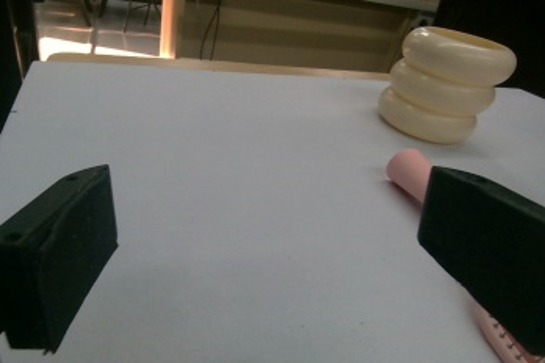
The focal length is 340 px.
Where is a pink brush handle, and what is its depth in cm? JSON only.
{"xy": [407, 168], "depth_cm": 26.0}
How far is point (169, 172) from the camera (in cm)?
24.3
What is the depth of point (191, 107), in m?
0.338
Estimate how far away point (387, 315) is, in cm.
17.4
